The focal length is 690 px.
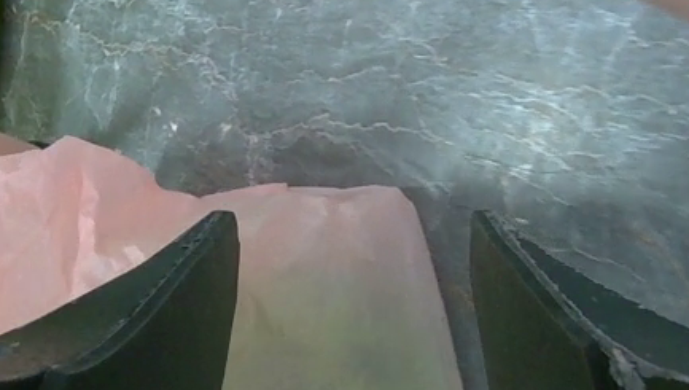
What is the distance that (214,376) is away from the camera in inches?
4.88

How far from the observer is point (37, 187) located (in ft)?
0.534

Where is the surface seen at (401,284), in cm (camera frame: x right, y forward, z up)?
(1.5, 17.6, -2.2)

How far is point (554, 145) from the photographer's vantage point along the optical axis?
0.167 metres

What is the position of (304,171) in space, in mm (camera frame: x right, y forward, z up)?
(-12, 214, 8)

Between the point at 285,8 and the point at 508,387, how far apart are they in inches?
5.58

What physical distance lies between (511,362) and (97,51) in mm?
219

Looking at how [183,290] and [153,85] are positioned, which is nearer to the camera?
[183,290]

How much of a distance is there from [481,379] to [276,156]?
91mm

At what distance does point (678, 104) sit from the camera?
0.149 m

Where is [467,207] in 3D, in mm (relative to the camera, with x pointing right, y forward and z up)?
(33, 182, -3)

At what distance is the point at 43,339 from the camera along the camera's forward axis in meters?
0.081

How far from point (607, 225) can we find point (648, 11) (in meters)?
0.050

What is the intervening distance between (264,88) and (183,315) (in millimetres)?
129

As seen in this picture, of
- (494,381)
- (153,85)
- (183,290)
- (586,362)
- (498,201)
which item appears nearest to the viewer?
(586,362)

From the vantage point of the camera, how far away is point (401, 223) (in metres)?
0.184

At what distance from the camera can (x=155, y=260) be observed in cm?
11.2

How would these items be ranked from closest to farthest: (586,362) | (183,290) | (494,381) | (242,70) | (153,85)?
(586,362), (183,290), (494,381), (242,70), (153,85)

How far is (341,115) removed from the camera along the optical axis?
0.204 m

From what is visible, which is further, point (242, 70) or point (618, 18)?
point (242, 70)

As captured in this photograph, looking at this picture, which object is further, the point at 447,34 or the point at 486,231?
the point at 447,34

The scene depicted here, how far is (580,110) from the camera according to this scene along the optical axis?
0.162 metres

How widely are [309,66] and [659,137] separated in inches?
4.06
